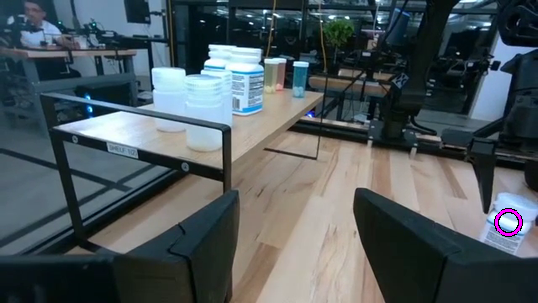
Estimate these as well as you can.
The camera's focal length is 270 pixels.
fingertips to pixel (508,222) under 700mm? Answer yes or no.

Yes

